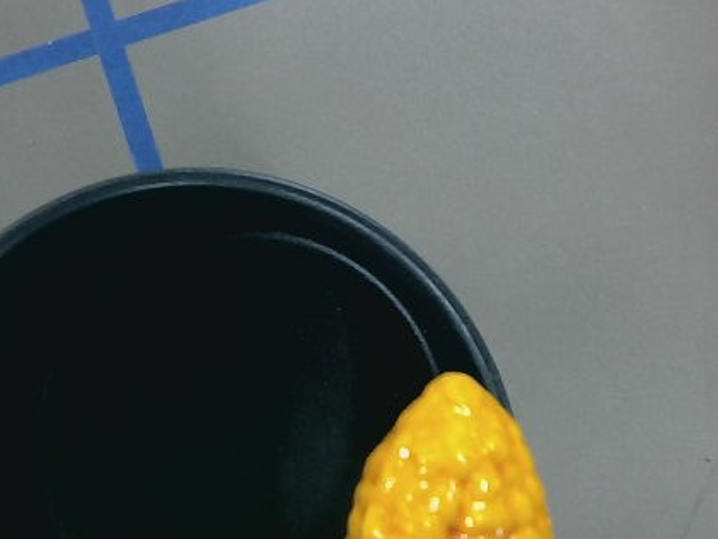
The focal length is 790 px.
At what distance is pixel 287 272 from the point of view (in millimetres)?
290

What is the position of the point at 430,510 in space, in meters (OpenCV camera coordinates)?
(0.013, 0.043, 0.140)

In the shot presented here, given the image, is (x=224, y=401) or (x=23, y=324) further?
(x=224, y=401)

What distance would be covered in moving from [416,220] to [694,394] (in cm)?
12.5

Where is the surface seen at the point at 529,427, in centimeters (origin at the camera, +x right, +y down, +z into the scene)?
(6.4, 6.0, 29.6)

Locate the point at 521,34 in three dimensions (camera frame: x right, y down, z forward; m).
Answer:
(0.062, -0.089, 0.299)

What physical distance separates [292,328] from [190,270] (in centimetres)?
4.3

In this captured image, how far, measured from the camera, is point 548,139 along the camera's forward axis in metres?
0.298

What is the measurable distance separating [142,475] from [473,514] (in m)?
0.181

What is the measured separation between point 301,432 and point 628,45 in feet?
0.629

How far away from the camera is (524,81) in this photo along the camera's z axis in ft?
0.979

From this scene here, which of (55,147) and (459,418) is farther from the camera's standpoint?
(55,147)

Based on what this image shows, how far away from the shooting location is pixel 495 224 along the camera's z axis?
297mm

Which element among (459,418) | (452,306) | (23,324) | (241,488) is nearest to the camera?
(459,418)

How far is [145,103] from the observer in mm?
299

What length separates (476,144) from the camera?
29.8cm

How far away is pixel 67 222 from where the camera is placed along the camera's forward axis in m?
0.220

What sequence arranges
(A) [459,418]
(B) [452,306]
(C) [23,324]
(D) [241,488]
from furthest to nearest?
(D) [241,488]
(C) [23,324]
(B) [452,306]
(A) [459,418]

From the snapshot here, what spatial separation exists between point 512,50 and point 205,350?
16.2 centimetres

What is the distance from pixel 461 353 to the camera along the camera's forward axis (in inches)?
8.66

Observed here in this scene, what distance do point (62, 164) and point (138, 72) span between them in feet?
0.148

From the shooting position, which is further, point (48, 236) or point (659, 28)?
point (659, 28)

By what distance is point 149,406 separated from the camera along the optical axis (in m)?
0.290
